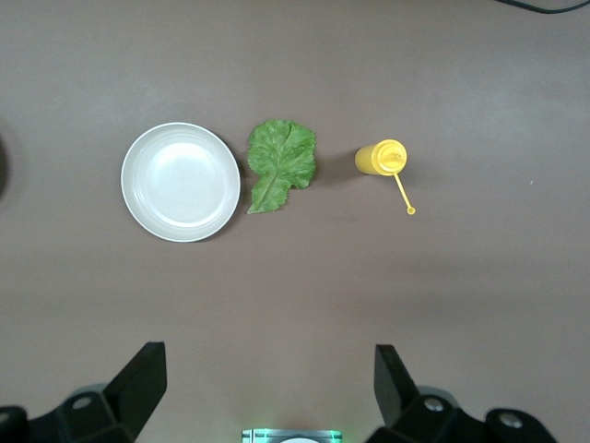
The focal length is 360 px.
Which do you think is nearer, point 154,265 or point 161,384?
point 161,384

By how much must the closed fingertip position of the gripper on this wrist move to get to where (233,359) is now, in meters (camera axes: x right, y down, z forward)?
(-0.109, 0.197, 0.505)

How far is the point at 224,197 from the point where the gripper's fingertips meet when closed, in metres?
0.471

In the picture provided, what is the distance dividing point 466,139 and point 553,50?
0.195 meters

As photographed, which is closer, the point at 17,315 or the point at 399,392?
the point at 399,392

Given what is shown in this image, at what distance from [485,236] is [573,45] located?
34.0 centimetres

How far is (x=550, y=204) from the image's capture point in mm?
621

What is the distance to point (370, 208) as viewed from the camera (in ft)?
2.048

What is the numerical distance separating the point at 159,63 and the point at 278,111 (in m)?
0.211

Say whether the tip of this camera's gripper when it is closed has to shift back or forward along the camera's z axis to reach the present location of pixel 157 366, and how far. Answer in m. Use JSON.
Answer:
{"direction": "back", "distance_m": 0.022}

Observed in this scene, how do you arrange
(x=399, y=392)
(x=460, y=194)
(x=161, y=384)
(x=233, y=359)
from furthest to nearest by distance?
(x=233, y=359)
(x=460, y=194)
(x=161, y=384)
(x=399, y=392)

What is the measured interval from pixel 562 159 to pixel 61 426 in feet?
2.459

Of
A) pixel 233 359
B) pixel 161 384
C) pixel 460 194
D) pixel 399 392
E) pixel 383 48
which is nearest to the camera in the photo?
pixel 399 392

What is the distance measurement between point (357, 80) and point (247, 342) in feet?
1.651

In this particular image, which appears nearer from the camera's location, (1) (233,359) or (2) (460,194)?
(2) (460,194)

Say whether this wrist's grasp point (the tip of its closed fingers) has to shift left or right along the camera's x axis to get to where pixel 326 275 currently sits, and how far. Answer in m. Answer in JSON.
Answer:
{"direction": "right", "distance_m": 0.064}

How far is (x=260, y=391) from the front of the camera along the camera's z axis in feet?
2.228

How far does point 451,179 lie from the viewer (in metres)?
0.615

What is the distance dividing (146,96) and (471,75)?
54.4 centimetres

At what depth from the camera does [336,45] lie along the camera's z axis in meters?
0.581

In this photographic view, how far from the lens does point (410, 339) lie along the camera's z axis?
2.170ft

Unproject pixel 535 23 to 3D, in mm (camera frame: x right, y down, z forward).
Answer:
(386, -324, 574)

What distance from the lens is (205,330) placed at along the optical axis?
660 mm

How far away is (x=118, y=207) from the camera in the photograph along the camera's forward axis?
0.624 m

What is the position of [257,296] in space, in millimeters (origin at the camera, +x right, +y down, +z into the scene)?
(-72, 134, 650)

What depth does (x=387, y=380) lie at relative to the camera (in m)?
0.126

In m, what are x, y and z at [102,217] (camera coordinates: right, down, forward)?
(-0.344, -0.010, 0.627)
